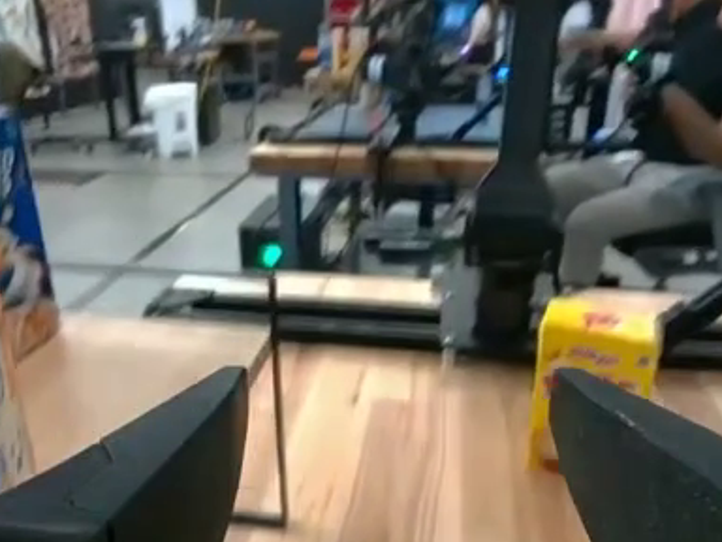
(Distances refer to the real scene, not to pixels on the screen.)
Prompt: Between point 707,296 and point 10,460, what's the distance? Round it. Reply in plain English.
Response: Point 707,296 and point 10,460 sit about 2 ft from each other.

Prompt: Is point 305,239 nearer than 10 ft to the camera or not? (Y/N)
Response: Y

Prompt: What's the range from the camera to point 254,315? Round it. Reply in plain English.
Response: The distance between the camera and point 254,315 comes out to 2 ft.

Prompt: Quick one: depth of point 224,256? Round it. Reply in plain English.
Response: The distance from the camera to point 224,256 is 11 ft.

